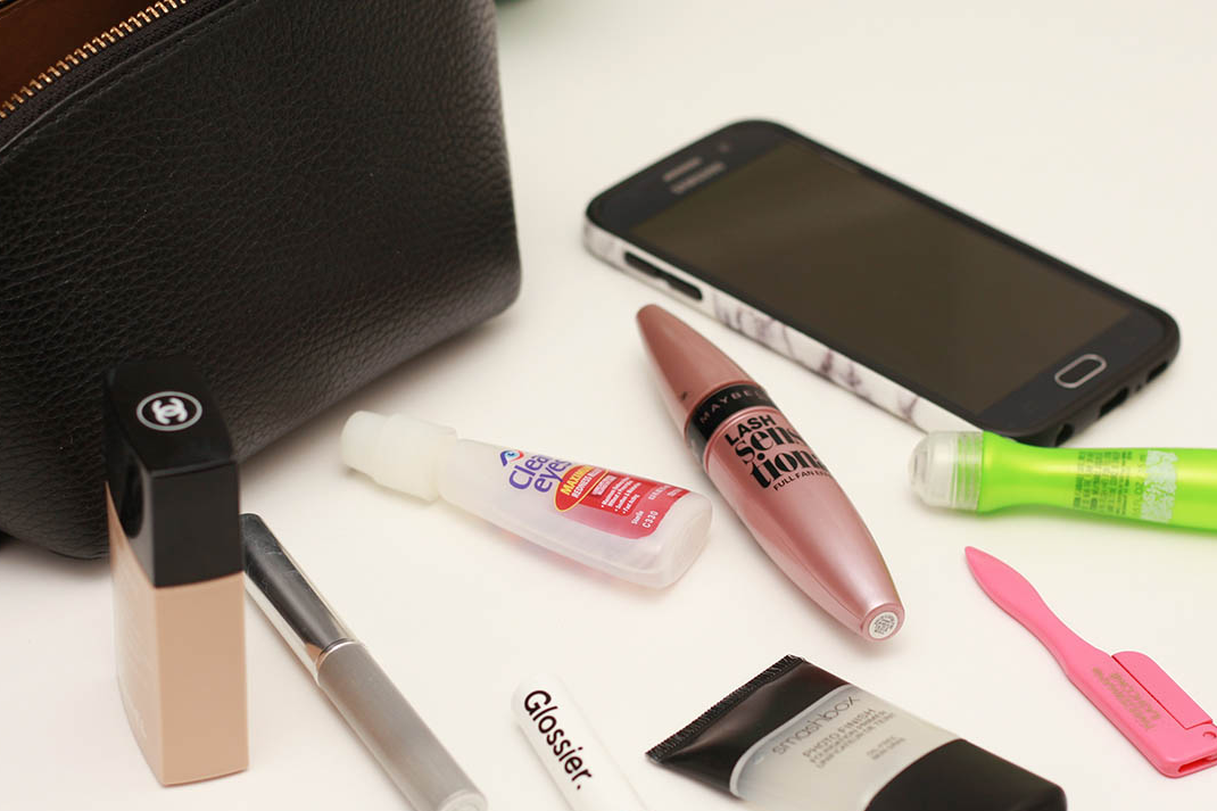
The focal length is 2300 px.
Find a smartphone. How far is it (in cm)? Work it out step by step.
Position in the image: (879, 288)
Opposite edges: (611, 189), (1148, 381)
Apparent span = √((1148 - 611)² + (381 - 189)²) = 570 px
Actual span ≈ 14.5 cm
Distance from the camera = focal length · actual span / apparent span = 2300 · 14.5 / 570 = 58.5 cm
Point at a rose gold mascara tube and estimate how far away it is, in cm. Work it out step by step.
Position in the image: (772, 477)
Opposite edges: (642, 309), (890, 636)
Apparent span = √((890 - 642)² + (636 - 309)²) = 410 px
Actual span ≈ 9.2 cm
Distance from the camera = focal length · actual span / apparent span = 2300 · 9.2 / 410 = 51.6 cm
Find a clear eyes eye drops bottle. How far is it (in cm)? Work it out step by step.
Position in the image: (537, 497)
Opposite edges: (340, 435), (702, 545)
Apparent span = √((702 - 340)² + (545 - 435)²) = 378 px
Actual span ≈ 8.5 cm
Distance from the camera = focal length · actual span / apparent span = 2300 · 8.5 / 378 = 51.7 cm
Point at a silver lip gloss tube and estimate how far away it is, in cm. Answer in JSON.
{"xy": [361, 687], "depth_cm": 48.3}
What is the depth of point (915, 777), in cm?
44.7
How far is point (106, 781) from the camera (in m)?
0.48
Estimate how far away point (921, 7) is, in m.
0.73
